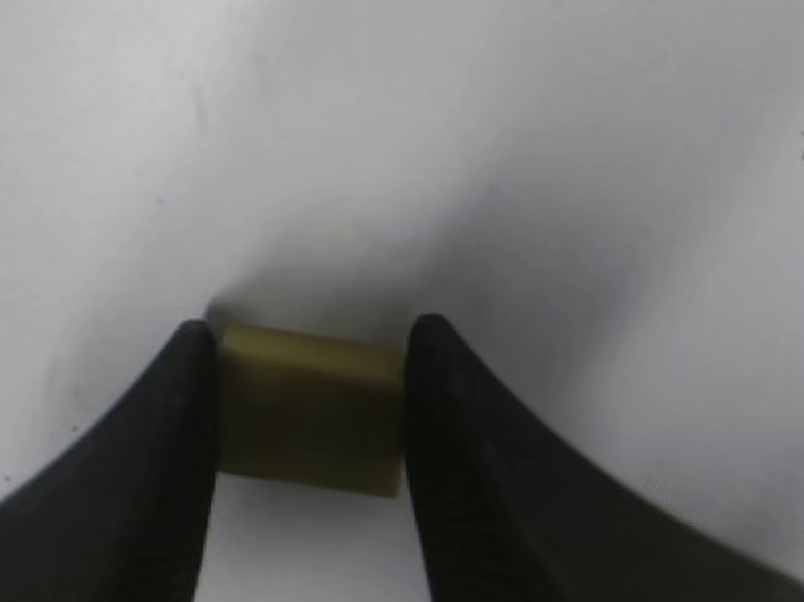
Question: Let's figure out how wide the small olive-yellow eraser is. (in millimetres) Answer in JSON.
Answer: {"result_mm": 26}

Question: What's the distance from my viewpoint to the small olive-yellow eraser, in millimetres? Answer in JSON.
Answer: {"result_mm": 106}

